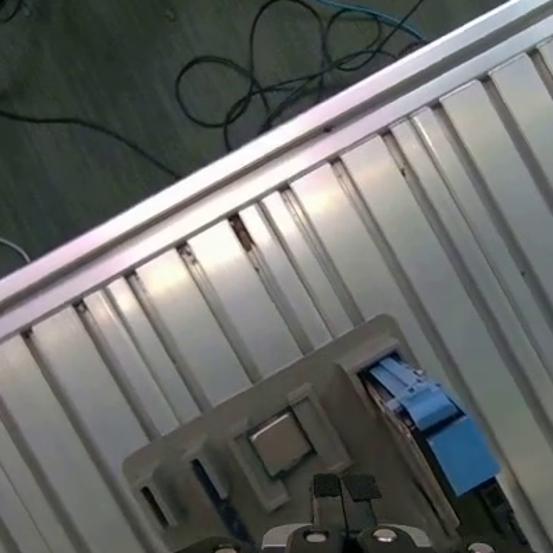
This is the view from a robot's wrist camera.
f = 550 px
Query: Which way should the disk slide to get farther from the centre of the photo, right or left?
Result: Right.
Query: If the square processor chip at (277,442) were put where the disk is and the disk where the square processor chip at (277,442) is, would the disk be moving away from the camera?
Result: Yes.
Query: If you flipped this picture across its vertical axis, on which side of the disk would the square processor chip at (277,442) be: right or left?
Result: Right.
